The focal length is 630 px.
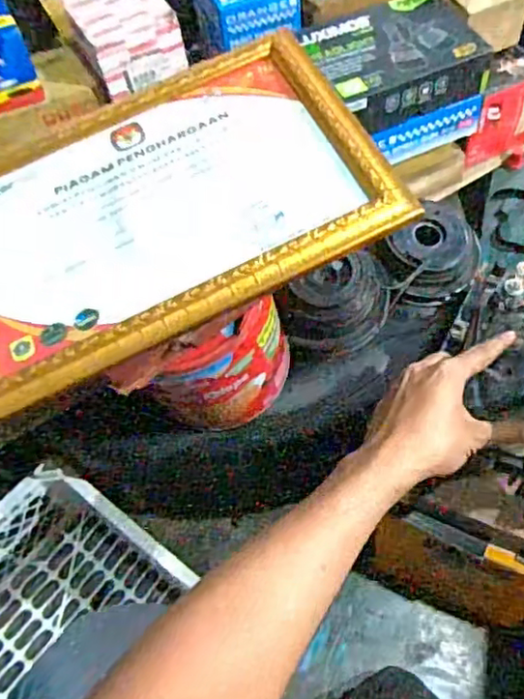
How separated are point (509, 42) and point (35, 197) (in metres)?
0.581

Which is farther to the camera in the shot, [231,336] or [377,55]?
[377,55]

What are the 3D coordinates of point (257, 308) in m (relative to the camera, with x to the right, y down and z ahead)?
(-0.001, -0.034, 0.529)

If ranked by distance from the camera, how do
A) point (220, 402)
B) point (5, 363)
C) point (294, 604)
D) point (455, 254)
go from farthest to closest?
1. point (455, 254)
2. point (220, 402)
3. point (5, 363)
4. point (294, 604)

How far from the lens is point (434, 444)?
1.449ft

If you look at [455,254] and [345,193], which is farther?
[455,254]

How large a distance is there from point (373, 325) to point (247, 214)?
0.247m

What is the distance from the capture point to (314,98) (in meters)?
0.518

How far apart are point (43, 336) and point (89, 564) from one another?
1.322ft

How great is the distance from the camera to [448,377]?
46.6 cm

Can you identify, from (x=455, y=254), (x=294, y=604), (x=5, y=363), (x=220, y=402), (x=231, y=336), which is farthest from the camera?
(x=455, y=254)

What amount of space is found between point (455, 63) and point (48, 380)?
0.481m

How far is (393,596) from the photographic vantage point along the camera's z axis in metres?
0.751

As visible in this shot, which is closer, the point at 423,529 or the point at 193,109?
the point at 193,109

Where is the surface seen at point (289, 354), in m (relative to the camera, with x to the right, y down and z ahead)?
(0.032, 0.005, 0.659)

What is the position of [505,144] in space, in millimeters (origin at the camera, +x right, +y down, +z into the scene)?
(318, -267, 785)

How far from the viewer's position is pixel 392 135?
640 mm

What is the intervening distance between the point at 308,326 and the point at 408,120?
23.5cm

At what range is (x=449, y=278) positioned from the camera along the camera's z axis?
69.9cm

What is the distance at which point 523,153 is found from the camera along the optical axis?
800 mm

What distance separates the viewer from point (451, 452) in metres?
0.449

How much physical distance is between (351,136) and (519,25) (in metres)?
0.411

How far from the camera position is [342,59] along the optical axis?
619mm
